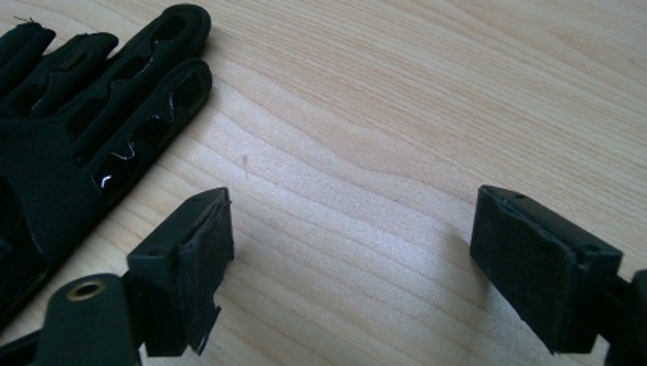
Operator: Using depth, how far is point (359, 101) from point (302, 334)? Tell me briefly.
Robot: Around 8.9 cm, point to point.
Operator: Looking from the camera, how much further away is point (409, 89) than point (418, 279)? Tell me briefly.
Robot: 3.9 cm farther.
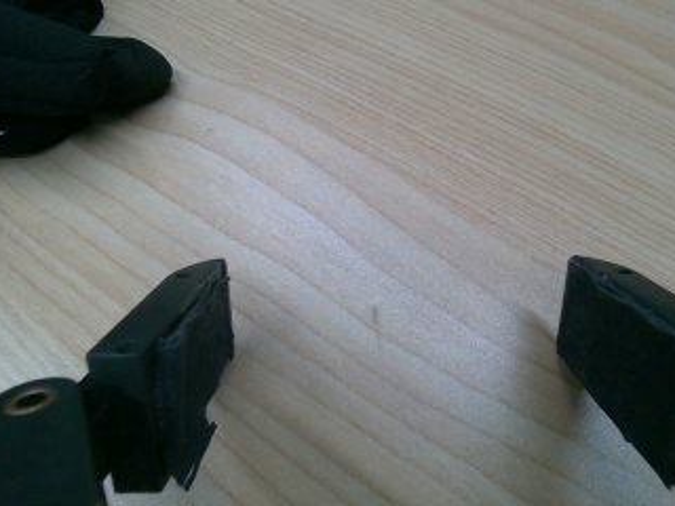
Operator: Using depth, how far is point (53, 79) from point (479, 85)? Tell me briefly.
Robot: Around 12.2 cm, point to point.
Operator: Looking from the camera, how much further away is point (209, 51) than point (178, 448)? Tell me briefly.
Robot: 9.0 cm farther.
